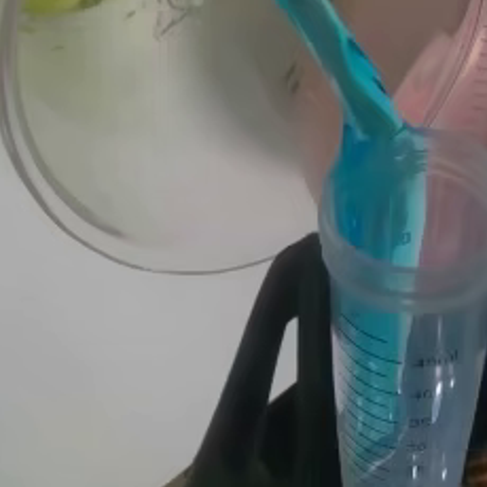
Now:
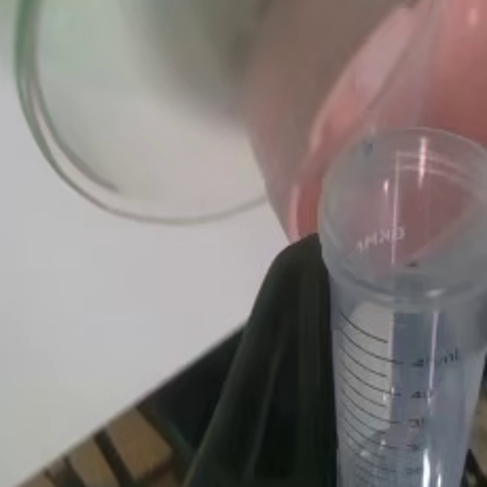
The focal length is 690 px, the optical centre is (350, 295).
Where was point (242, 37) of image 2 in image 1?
[291, 70]
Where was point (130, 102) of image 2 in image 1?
[180, 147]
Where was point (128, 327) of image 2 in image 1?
[196, 374]
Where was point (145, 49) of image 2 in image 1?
[191, 92]
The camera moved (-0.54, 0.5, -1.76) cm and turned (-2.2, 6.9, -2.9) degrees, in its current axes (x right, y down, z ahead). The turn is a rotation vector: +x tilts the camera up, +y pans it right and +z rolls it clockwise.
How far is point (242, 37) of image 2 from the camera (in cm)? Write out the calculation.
In image 1: (291, 70)
Lens distortion: small
Without the rotation = (291, 70) rotated by (2.2, -6.9, 2.9) degrees = (217, 31)
Shift in x = 217 - 242 = -25 px
Pixels from centre = 217 - 350 = -133 px
Depth = (focal length × move right - pixels from centre × move ahead) / shift = (690 × (-0.54) - (-133) × (-1.76)) / (-25) = (-372.6 - 234.08) / (-25) = -606.68 / (-25) = 24.3 cm
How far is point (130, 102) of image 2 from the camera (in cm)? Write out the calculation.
In image 1: (180, 147)
Lens distortion: small
Without the rotation = (180, 147) rotated by (2.2, -6.9, 2.9) degrees = (96, 102)
Shift in x = 96 - 130 = -34 px
Pixels from centre = 96 - 350 = -254 px
Depth = (focal length × move right - pixels from centre × move ahead) / shift = (690 × (-0.54) - (-254) × (-1.76)) / (-34) = (-372.6 - 447.04) / (-34) = -819.64 / (-34) = 24.1 cm
